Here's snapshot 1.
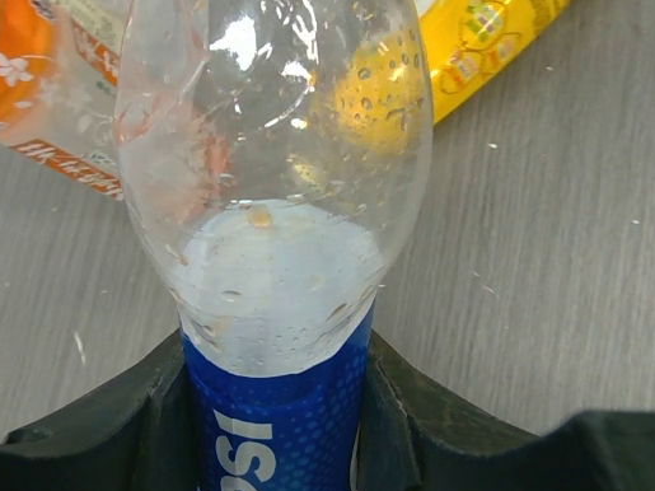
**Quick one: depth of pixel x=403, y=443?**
It's 69mm away.

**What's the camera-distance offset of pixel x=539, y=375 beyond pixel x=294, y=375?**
Around 172mm, I think.

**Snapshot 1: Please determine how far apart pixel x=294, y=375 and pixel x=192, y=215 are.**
Approximately 33mm.

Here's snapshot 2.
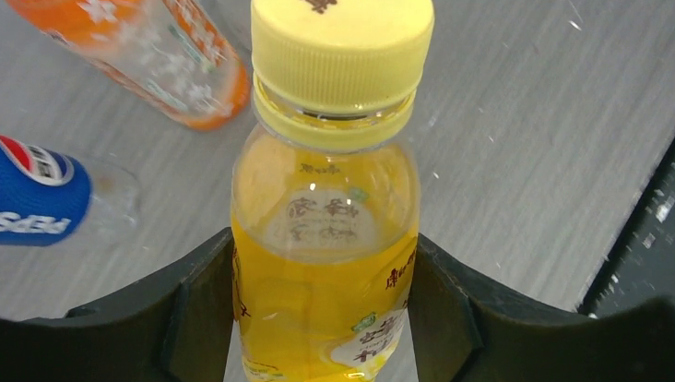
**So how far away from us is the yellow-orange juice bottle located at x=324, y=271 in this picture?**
About 94mm from the camera.

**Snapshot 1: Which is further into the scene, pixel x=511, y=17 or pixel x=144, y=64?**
Looks like pixel x=511, y=17.

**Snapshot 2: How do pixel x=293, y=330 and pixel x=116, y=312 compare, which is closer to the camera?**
It looks like pixel x=116, y=312 is nearer.

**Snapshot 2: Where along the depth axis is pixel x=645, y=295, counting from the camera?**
274mm from the camera.

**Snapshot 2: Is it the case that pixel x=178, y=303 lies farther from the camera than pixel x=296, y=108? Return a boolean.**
true

